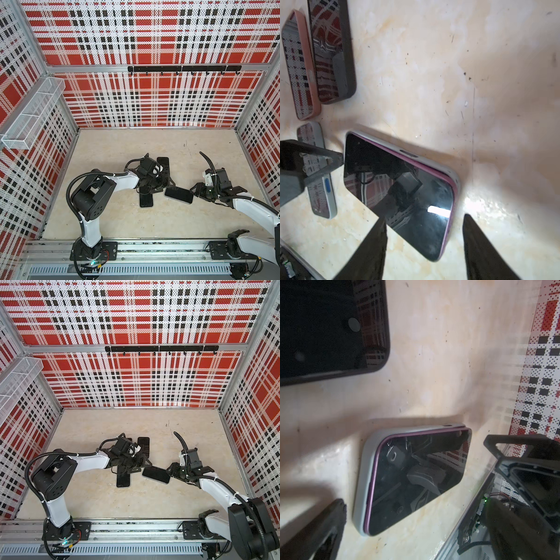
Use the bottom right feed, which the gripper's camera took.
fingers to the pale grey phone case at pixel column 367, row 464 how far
3.8 cm

